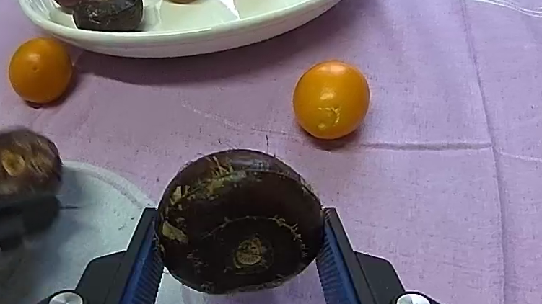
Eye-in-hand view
Input: Give me the width of the dark fruit located at (x=240, y=220), please.
[A] 11.7 centimetres
[B] 5.8 centimetres
[C] 4.0 centimetres
[D] 8.2 centimetres
Output: [C] 4.0 centimetres
Input: Width of the small orange located at (x=333, y=96) please.
[A] 1.6 centimetres
[B] 3.4 centimetres
[C] 7.2 centimetres
Output: [B] 3.4 centimetres
Input: What is the distance between the camera and the small orange located at (x=333, y=96)?
[A] 1.8 centimetres
[B] 8.7 centimetres
[C] 4.0 centimetres
[D] 18.9 centimetres
Output: [D] 18.9 centimetres
Input: What's the as-the-crow-flies distance from the small orange located at (x=333, y=96) to the dark fruit located at (x=240, y=220)?
[A] 16.1 centimetres
[B] 10.3 centimetres
Output: [B] 10.3 centimetres
